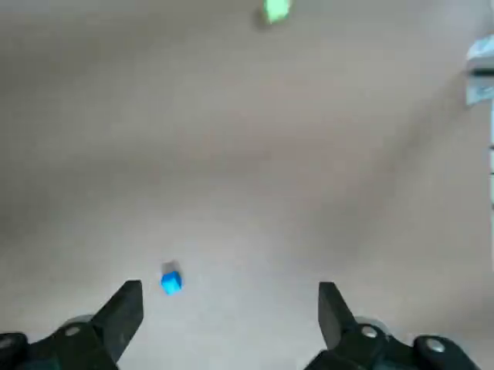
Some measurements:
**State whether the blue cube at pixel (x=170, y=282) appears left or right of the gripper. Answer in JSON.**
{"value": "left"}

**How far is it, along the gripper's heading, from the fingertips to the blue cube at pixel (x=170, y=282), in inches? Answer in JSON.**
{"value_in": 8.6}

